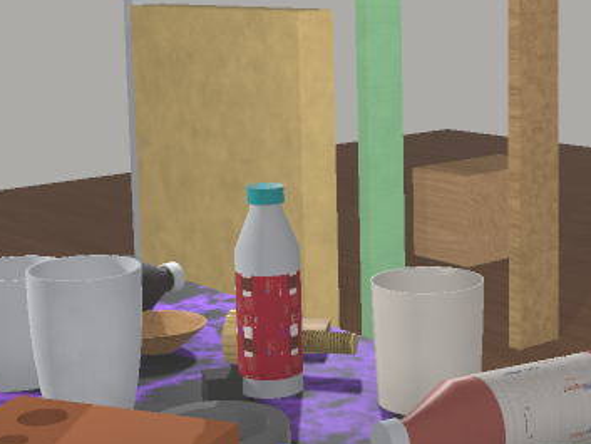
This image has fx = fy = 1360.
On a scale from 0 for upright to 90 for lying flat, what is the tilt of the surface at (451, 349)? 2 deg
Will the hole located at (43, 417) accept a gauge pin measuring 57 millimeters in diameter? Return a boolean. false
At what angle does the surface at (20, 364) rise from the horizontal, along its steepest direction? 90 deg
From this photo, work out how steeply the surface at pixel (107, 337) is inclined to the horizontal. 86 deg
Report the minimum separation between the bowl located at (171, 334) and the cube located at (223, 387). 118 millimeters
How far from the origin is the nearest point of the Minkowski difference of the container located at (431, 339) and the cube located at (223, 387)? 105 millimeters
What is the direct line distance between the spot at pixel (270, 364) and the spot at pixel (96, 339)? 163 millimeters
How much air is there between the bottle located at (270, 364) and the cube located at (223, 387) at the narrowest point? 12 millimeters
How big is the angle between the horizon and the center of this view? 11 deg
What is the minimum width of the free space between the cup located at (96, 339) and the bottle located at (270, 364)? 89 millimeters
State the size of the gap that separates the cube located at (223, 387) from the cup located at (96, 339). 54 millimeters
